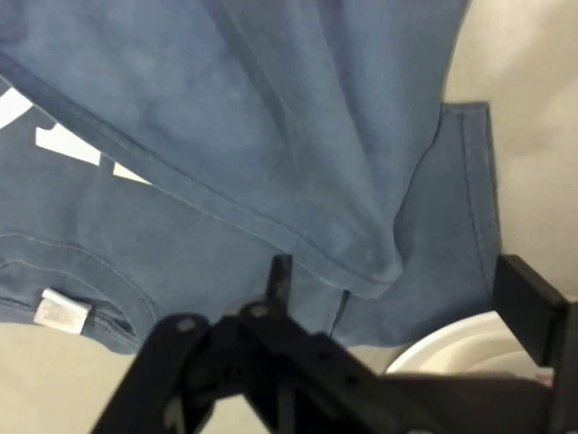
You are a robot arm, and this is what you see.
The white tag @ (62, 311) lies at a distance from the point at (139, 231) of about nine centimetres.
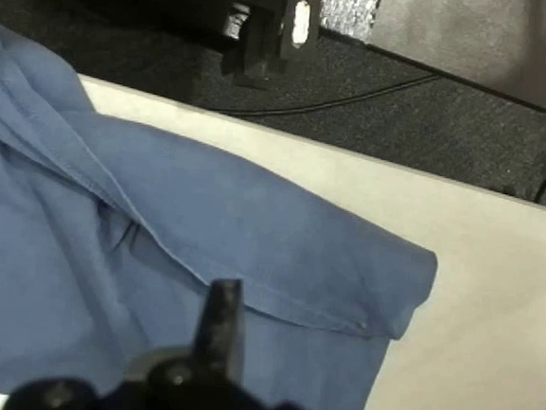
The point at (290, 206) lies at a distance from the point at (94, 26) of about eighty-two centimetres.
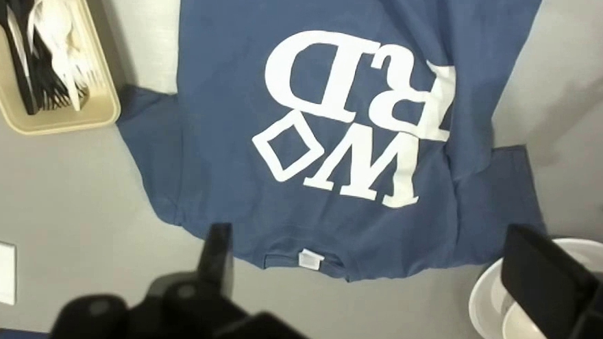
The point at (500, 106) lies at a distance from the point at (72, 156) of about fifty-eight centimetres.
